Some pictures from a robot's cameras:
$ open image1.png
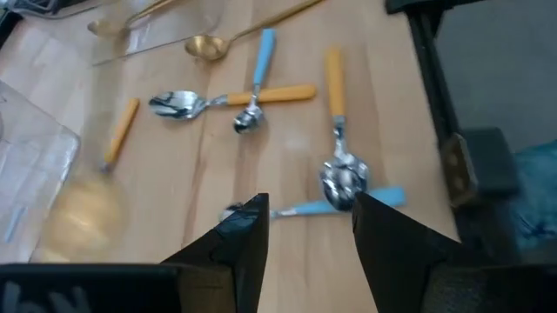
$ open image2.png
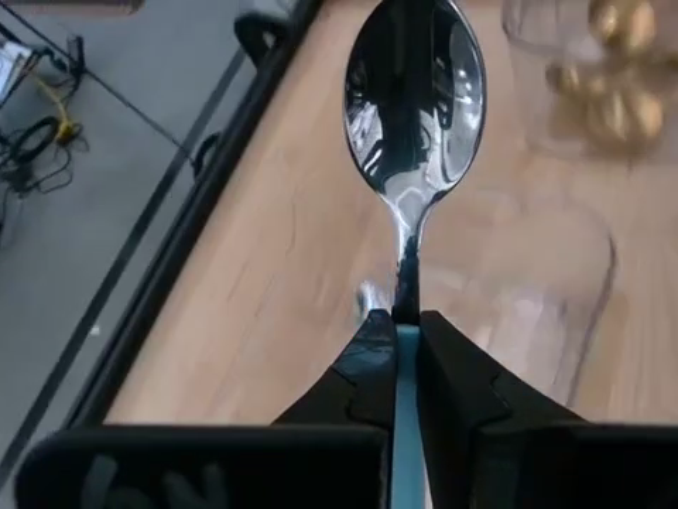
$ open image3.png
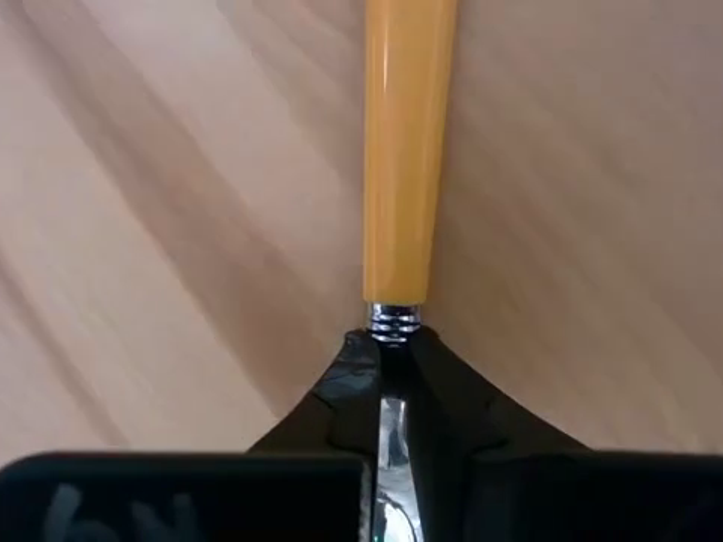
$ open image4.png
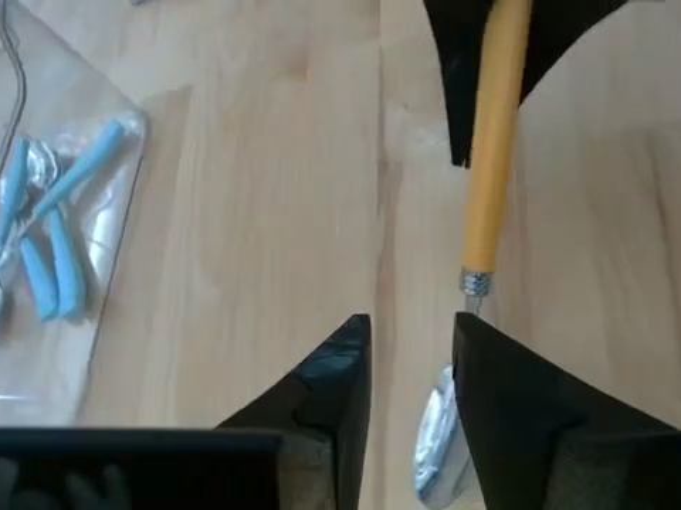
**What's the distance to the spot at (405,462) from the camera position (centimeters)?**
19.0 centimetres

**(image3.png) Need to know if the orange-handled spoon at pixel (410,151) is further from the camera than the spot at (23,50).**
no

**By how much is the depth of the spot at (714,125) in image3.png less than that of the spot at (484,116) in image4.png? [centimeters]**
3.0 centimetres

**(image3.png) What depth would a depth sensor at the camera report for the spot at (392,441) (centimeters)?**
10.9 centimetres

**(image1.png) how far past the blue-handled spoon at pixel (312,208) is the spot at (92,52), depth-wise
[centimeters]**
21.9 centimetres

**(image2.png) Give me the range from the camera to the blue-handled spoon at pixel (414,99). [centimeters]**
10.1 centimetres

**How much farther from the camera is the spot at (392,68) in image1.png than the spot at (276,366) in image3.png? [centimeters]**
16.6 centimetres

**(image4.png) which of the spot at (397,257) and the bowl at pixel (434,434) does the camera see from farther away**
the spot at (397,257)

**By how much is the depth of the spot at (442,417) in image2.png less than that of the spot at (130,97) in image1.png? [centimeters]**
30.5 centimetres

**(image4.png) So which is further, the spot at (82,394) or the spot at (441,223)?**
the spot at (82,394)

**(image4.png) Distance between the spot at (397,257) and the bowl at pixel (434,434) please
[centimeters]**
8.1 centimetres

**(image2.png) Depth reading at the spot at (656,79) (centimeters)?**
30.5 centimetres

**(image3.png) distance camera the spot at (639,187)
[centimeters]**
10.1 centimetres

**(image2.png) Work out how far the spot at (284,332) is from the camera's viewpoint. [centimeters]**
35.1 centimetres

